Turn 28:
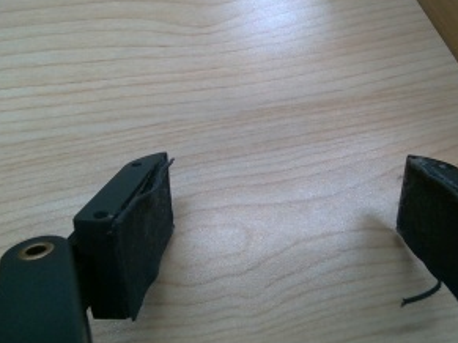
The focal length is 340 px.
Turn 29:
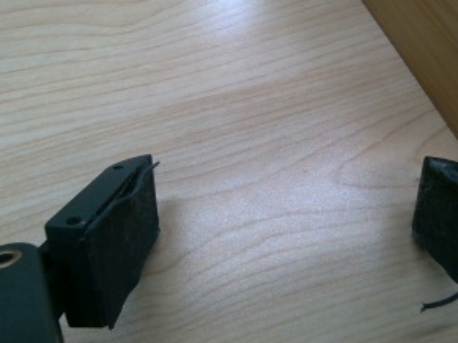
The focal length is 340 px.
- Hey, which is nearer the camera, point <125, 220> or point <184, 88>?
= point <125, 220>
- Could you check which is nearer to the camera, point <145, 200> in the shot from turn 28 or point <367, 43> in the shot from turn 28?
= point <145, 200> in the shot from turn 28
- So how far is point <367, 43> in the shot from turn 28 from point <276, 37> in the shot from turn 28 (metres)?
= 0.039
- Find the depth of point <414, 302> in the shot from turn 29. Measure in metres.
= 0.089
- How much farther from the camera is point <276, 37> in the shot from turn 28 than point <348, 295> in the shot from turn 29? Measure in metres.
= 0.052
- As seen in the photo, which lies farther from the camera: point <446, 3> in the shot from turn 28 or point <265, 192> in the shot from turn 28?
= point <446, 3> in the shot from turn 28
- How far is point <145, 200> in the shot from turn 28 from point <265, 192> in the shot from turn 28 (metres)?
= 0.047
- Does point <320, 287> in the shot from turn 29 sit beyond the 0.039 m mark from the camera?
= yes
